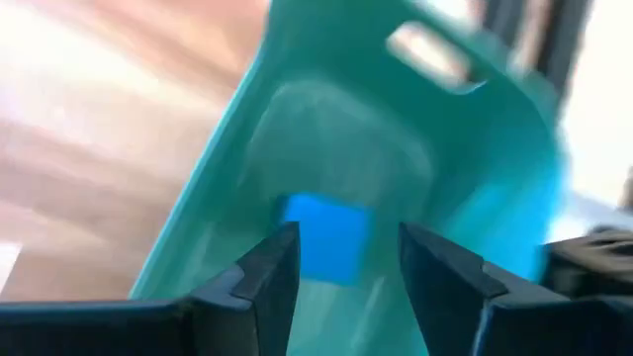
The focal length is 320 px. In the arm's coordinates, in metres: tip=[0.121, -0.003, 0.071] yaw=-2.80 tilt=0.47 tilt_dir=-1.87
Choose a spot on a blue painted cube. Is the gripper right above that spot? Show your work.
Blue painted cube: pixel (324, 237)
Going straight down, the gripper lands at: (314, 217)
Gap right in the image ≈ 0.005 m
Gap up in the image ≈ -0.009 m
Image right, in the arm's axes = (cos(yaw), sin(yaw)) = (cos(-2.80), sin(-2.80)) = (-0.942, -0.335)
Image up, in the arm's axes = (-sin(yaw), cos(yaw)) = (0.335, -0.942)
Move = gap right × image right + gap up × image up = 0.005 × (-0.942, -0.335) + (-0.009) × (0.335, -0.942) = (-0.008, 0.007) m
New position = tip + move = (0.121, -0.003) + (-0.008, 0.007) = (0.113, 0.004) m
Distance to move = √((-0.008)² + 0.007²) = 0.011 m
Lined up (within 0.02 m)? 0.011 < 0.02, so yes
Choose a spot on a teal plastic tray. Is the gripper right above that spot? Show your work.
Teal plastic tray: pixel (495, 214)
Going straight down, the gripper lands at: (314, 217)
Gap right in the image ≈ 0.098 m
Gap up in the image ≈ 0.001 m
Image right, in the arm's axes = (cos(yaw), sin(yaw)) = (cos(-2.80), sin(-2.80)) = (-0.942, -0.335)
Image up, in the arm's axes = (-sin(yaw), cos(yaw)) = (0.335, -0.942)
Move = gap right × image right + gap up × image up = 0.098 × (-0.942, -0.335) + 0.001 × (0.335, -0.942) = (-0.092, -0.034) m
New position = tip + move = (0.121, -0.003) + (-0.092, -0.034) = (0.029, -0.037) m
Distance to move = √((-0.092)² + (-0.034)²) = 0.098 m
Lined up (within 0.02 m)? 0.098 ≥ 0.02, so no
